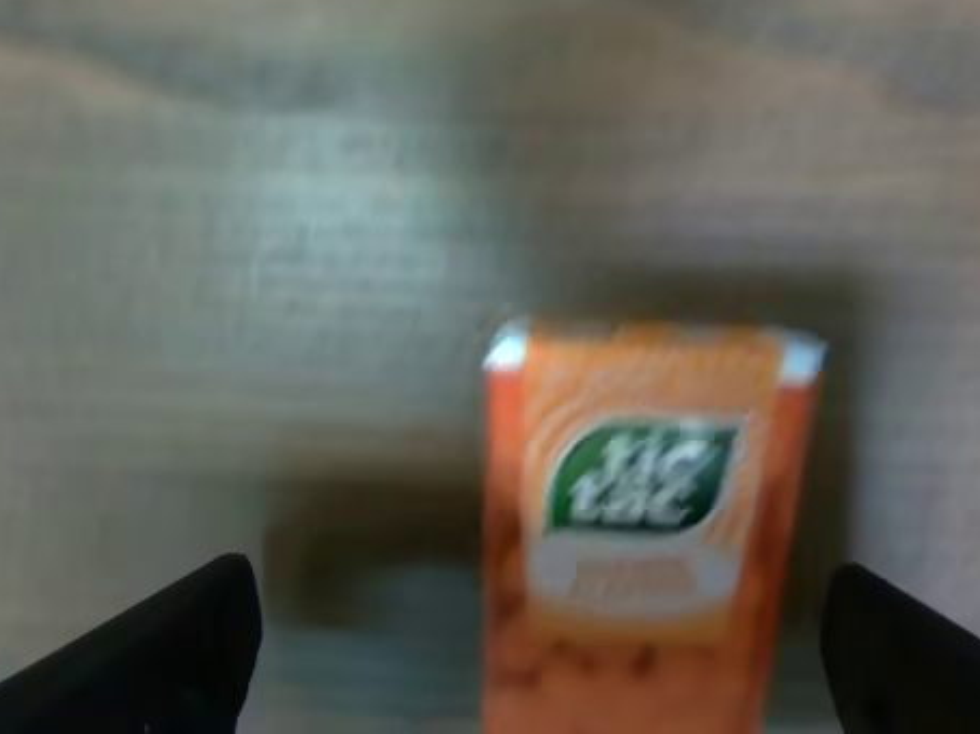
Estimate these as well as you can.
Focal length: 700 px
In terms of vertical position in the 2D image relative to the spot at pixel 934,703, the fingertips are further up.
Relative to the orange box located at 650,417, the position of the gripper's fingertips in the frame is lower.
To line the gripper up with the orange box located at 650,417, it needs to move 0.014 metres to the right.
